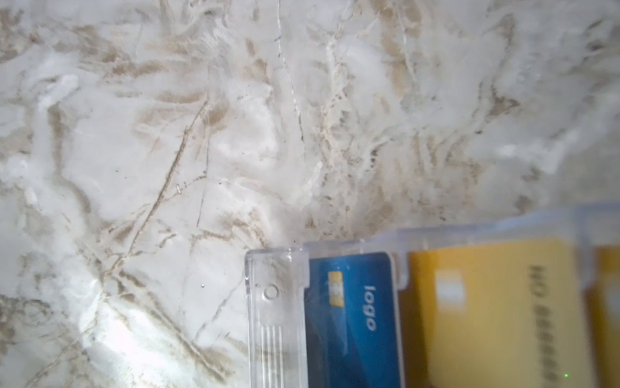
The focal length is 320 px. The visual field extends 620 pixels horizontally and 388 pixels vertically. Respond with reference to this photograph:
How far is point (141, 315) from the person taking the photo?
5.99 inches

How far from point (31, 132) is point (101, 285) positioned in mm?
102

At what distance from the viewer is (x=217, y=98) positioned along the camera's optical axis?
17.7 centimetres

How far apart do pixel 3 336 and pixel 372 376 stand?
7.93 inches

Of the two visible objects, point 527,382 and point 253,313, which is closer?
point 527,382

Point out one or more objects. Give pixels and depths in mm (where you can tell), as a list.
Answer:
- clear rack [273,321]
- blue VIP card [351,365]: 98 mm

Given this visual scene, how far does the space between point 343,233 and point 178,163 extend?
0.095 m

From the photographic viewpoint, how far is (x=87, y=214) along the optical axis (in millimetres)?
163

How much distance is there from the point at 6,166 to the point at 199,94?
0.128 metres

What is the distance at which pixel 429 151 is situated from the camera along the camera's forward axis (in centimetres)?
17.0

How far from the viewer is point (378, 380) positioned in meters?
0.089

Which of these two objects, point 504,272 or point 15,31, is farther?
point 15,31

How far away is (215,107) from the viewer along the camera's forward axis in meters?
0.176

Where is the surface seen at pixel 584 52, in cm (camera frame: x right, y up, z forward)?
(12.3, 5.9, 17.9)

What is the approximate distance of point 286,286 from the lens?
0.155 m

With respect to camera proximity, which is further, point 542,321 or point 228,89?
point 228,89

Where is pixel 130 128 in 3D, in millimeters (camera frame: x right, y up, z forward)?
(-104, 36, 174)

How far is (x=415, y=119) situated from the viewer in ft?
0.568
